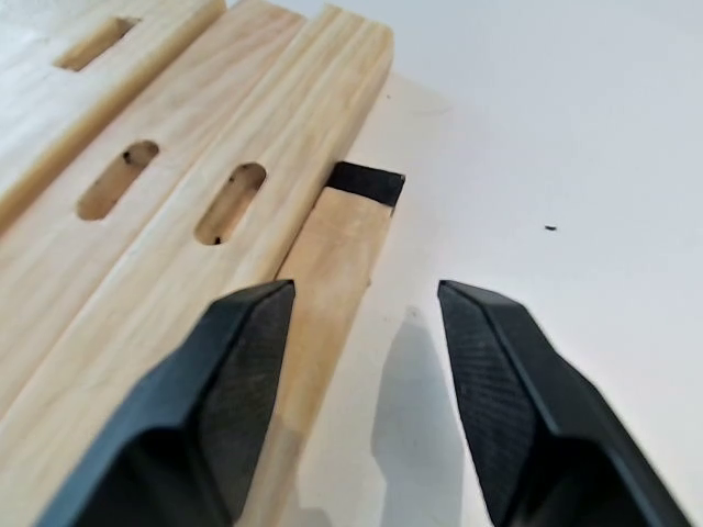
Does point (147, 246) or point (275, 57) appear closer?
point (147, 246)

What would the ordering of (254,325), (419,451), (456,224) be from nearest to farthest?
(254,325)
(419,451)
(456,224)

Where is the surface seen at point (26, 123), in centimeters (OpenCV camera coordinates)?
(-11.1, -5.2, 11.0)

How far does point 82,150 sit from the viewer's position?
4.31 inches

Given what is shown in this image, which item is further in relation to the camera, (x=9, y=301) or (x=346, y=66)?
(x=346, y=66)

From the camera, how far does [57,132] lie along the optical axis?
10.8cm

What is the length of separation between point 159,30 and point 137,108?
44 millimetres

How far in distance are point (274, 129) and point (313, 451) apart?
105 mm

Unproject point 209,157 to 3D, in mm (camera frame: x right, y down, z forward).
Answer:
(-49, -40, 110)

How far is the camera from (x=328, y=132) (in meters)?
0.119

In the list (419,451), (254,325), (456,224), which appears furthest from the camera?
(456,224)

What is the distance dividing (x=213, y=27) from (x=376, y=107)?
7.6 cm

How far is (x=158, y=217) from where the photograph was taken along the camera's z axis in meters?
0.099

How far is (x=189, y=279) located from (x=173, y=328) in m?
0.014

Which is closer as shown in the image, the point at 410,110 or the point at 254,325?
the point at 254,325

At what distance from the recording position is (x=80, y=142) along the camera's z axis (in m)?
0.109

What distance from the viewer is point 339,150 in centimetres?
12.7

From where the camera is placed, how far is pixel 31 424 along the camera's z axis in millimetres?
74

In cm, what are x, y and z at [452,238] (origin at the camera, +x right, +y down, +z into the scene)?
(3.5, -1.5, 12.5)

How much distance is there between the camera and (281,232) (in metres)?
0.101

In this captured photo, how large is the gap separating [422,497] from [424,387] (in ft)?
0.093

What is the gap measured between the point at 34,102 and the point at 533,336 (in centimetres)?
17.1

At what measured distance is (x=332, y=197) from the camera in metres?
0.118
